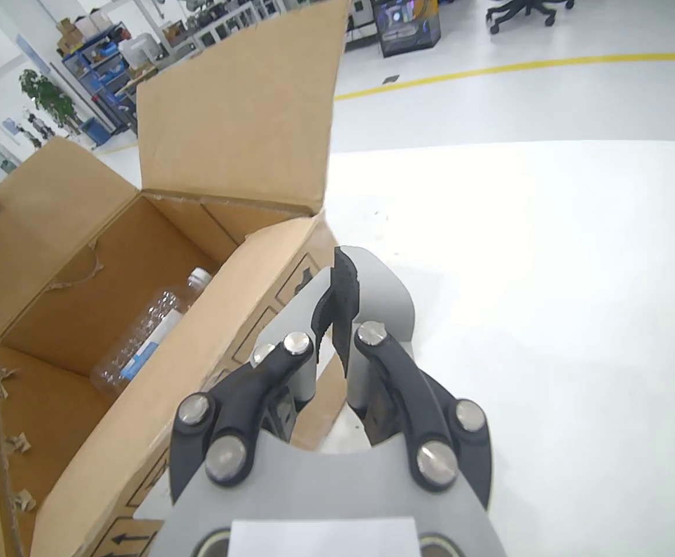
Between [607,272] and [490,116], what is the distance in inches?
53.05

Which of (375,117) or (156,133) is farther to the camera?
(375,117)

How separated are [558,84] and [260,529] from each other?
1.800m

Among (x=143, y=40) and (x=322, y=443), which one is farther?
(x=143, y=40)

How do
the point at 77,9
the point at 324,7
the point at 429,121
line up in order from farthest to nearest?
1. the point at 77,9
2. the point at 429,121
3. the point at 324,7

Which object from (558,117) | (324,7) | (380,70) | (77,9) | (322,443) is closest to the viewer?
(324,7)

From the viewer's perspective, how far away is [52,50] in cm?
319.1

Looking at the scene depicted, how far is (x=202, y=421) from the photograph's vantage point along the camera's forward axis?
0.066m

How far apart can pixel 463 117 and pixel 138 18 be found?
5152 millimetres

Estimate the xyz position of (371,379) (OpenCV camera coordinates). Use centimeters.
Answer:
(0.9, 3.0, 8.3)

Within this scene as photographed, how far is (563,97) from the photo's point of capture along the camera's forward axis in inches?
43.85

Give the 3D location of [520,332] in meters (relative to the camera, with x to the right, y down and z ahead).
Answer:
(0.153, 0.045, 0.229)

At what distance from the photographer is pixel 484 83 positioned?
1381mm

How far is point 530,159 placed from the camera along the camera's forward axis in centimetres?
32.1

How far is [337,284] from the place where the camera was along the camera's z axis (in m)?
0.110

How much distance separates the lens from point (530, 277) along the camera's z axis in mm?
250

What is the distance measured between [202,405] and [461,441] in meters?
0.062

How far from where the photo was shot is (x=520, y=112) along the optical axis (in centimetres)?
116.8

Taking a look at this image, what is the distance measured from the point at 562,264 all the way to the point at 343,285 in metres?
0.246

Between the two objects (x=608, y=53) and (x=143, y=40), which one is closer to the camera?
(x=608, y=53)

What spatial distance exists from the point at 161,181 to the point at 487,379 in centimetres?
36.5

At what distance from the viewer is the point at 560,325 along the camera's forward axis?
0.720 ft

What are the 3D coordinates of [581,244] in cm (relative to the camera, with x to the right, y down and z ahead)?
(22.8, -3.1, 24.6)
